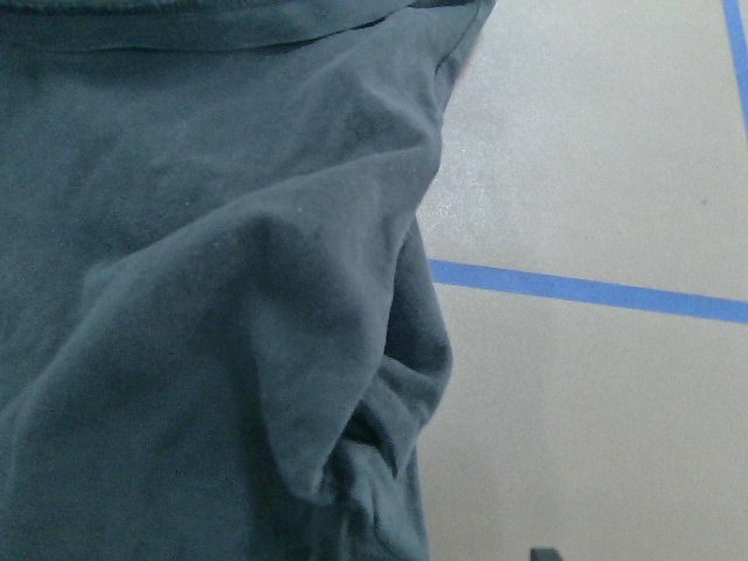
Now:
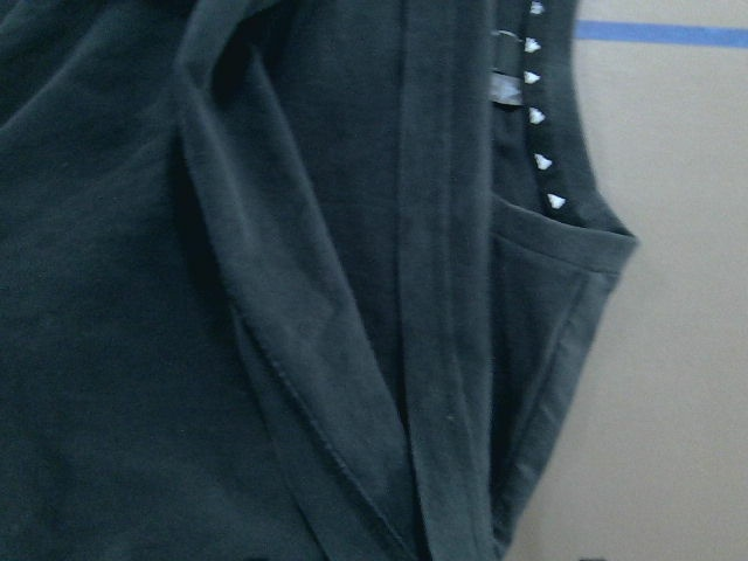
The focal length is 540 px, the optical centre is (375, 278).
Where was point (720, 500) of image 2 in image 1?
out of view
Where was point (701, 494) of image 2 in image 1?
out of view
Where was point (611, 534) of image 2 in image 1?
out of view
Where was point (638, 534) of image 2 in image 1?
out of view
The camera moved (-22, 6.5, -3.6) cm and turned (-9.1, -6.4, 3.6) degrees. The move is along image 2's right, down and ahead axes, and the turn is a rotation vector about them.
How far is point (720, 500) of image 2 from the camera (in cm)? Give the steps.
Match in image 1: out of view, so can't triangulate
Estimated depth ~ 20.7 cm
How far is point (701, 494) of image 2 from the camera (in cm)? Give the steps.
Match in image 1: out of view, so can't triangulate
Estimated depth ~ 20.8 cm
